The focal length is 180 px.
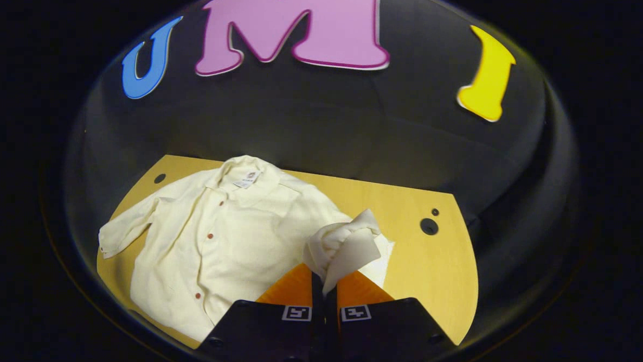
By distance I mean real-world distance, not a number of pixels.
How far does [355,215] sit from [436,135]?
0.296m

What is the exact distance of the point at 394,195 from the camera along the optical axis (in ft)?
1.499

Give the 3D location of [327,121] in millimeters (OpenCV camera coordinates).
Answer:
(13, -144, 352)

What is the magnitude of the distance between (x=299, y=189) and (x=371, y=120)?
0.804 ft

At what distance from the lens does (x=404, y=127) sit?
0.336m

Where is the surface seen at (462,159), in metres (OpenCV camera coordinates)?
(0.400, -0.072, 0.373)

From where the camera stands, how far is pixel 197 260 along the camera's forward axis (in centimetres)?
23.7

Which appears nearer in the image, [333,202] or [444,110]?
[444,110]

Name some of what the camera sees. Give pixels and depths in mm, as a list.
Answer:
- cream button-front shirt [216, 241]: 267 mm
- wooden tabletop [432, 268]: 280 mm
- black cloth wall [351, 127]: 356 mm

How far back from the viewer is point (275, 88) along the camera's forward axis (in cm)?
28.9

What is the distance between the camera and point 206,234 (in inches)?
10.96

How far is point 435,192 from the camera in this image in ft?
1.557

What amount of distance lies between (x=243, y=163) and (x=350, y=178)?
12.65 inches

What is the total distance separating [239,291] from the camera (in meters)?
0.221

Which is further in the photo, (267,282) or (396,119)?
(396,119)

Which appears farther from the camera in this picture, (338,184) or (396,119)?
(338,184)

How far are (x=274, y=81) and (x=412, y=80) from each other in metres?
0.265

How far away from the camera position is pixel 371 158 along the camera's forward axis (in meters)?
0.422
